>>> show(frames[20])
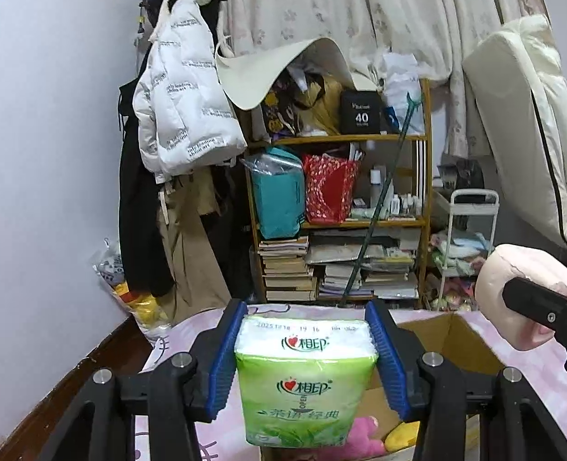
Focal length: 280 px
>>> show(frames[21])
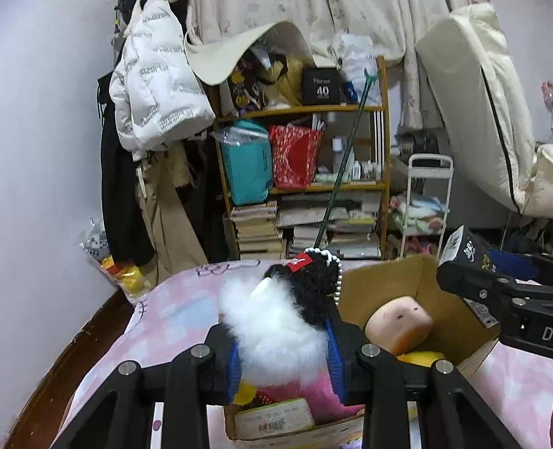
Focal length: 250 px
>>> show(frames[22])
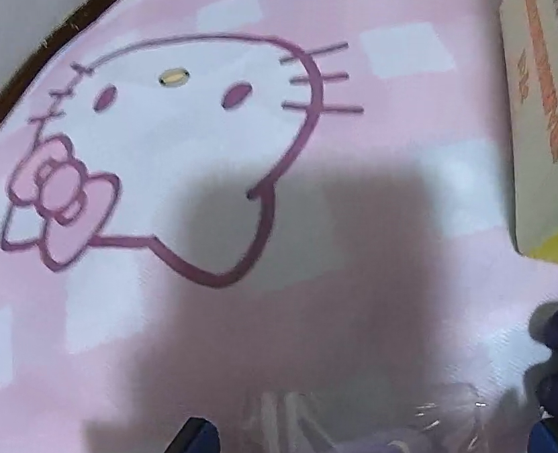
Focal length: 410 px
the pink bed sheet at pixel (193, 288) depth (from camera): 13.9cm
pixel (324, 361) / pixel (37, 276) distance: 12.5cm
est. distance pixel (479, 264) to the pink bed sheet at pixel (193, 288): 9.7cm
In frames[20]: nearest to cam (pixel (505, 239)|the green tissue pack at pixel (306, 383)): The green tissue pack at pixel (306, 383)
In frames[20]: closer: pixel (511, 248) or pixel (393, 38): Pixel (511, 248)
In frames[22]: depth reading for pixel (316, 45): 17.6cm
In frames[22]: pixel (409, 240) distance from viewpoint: 13.3cm
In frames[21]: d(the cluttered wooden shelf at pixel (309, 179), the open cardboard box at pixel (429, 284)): 78.7cm
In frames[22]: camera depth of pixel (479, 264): 12.6cm
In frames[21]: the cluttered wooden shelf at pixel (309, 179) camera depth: 99.6cm
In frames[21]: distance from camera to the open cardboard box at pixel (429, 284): 25.4cm
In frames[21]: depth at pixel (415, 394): 5.6cm
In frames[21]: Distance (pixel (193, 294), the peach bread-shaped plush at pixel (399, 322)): 35.4cm
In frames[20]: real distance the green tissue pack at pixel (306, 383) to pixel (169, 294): 107.5cm
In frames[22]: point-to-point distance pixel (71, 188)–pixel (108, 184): 2.2cm
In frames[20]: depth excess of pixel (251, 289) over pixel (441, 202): 33.7cm
